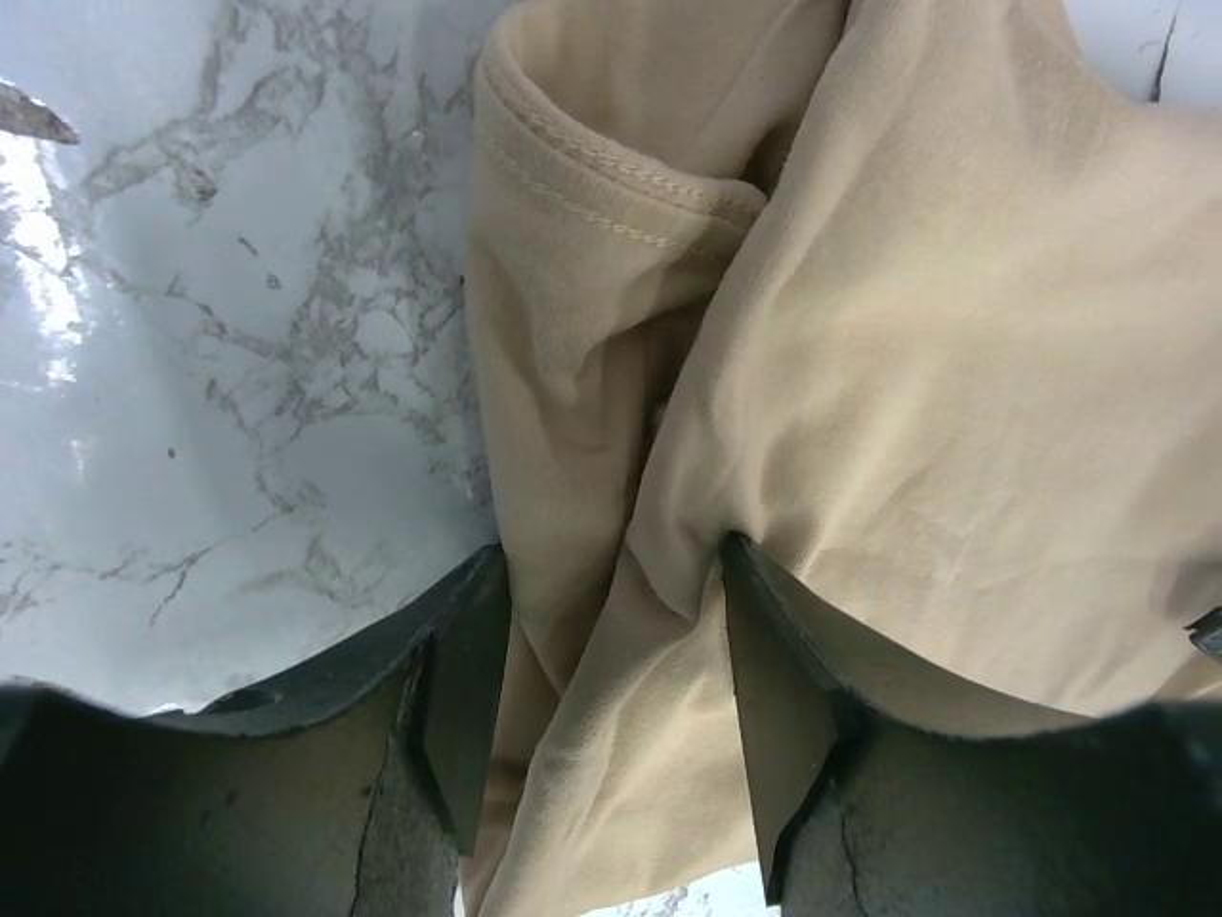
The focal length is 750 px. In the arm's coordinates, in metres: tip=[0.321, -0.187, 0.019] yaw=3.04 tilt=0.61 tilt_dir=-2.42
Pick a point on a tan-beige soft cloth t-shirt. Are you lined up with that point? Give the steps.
Tan-beige soft cloth t-shirt: at (842, 281)
Going straight down, the gripper lands at: (613, 554)
Offset right in the picture ≈ 0.041 m
Offset up in the picture ≈ 0.052 m
Picture right, in the arm's axes = (cos(yaw), sin(yaw)) = (cos(3.04), sin(3.04)) = (-0.995, 0.101)
Picture up, in the arm's axes = (-sin(yaw), cos(yaw)) = (-0.101, -0.995)
Move = offset right × picture right + offset up × picture up = 0.041 × (-0.995, 0.101) + 0.052 × (-0.101, -0.995) = (-0.046, -0.048) m
Goal = tip + move = (0.321, -0.187) + (-0.046, -0.048) = (0.275, -0.235) m
Length of the move = √((-0.046)² + (-0.048)²) = 0.066 m
Lined up (within 0.02 m)? 0.066 ≥ 0.02, so no
